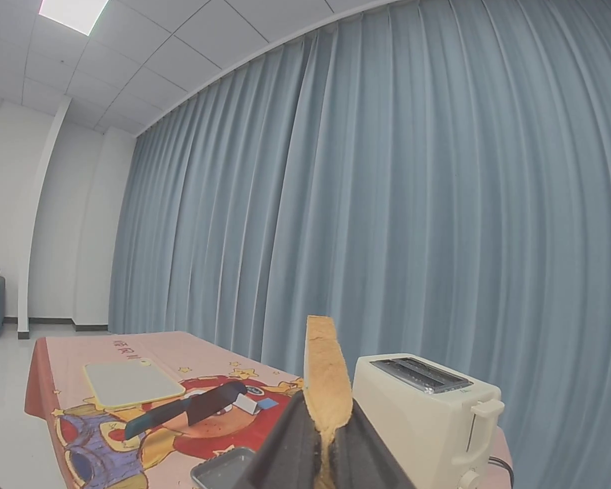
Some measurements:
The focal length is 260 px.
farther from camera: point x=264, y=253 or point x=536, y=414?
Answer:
Point x=264, y=253.
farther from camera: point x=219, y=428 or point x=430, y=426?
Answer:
Point x=219, y=428.
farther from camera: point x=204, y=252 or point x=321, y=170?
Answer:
Point x=204, y=252.
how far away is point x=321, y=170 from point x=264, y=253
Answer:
Approx. 0.56 m.
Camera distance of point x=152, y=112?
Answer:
Approx. 2.95 m.
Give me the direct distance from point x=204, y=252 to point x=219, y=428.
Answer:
Approx. 1.61 m.
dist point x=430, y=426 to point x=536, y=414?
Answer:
Approx. 0.95 m.
